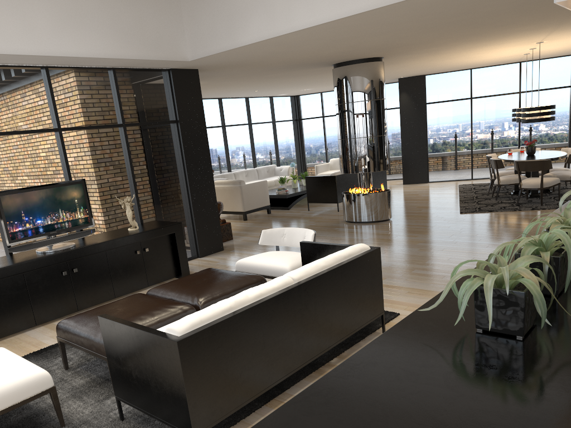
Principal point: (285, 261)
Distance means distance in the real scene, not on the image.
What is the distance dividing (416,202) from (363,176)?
2142 millimetres

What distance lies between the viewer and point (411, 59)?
887 cm

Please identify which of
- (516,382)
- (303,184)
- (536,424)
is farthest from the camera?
(303,184)

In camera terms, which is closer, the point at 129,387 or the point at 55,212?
the point at 129,387

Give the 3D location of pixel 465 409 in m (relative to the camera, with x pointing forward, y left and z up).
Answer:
(1.13, -0.41, -0.34)

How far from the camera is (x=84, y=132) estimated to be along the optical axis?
6.10 metres

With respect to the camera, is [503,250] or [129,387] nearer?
[503,250]

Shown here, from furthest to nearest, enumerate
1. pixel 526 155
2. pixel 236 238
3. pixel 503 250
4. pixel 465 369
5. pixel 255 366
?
1. pixel 526 155
2. pixel 236 238
3. pixel 255 366
4. pixel 503 250
5. pixel 465 369

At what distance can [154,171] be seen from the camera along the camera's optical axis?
6896 mm

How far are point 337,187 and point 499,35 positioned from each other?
403 centimetres

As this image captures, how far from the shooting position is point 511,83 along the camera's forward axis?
11.9m

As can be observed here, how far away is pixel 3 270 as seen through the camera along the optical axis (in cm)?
481

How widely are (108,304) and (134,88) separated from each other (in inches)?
143

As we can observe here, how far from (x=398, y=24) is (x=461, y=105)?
25.5 feet

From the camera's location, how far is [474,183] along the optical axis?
12.1 meters

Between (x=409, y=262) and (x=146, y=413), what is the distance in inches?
159

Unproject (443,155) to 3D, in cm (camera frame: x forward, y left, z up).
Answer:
(1290, -414, 278)

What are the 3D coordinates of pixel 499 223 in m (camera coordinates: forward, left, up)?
(7.62, -3.32, 0.58)

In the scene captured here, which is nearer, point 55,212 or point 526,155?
point 55,212

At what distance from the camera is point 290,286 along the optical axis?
126 inches

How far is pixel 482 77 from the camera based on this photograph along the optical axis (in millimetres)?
12104

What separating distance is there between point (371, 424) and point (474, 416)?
0.23 meters

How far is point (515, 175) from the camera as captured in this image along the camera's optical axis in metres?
9.48
